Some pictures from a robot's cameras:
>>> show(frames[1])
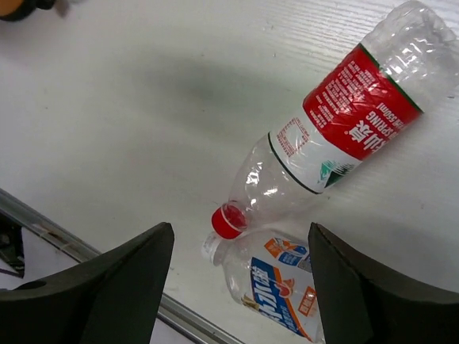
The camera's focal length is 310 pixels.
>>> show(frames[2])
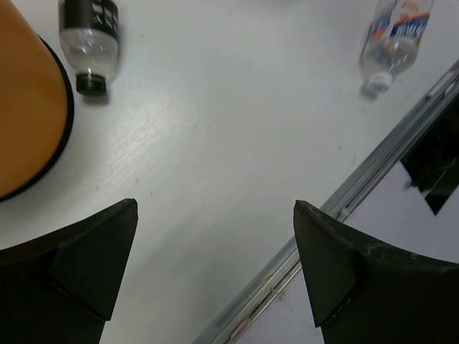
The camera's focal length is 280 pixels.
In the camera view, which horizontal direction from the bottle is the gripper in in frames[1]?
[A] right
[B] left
B
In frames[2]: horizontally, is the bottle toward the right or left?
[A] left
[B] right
A
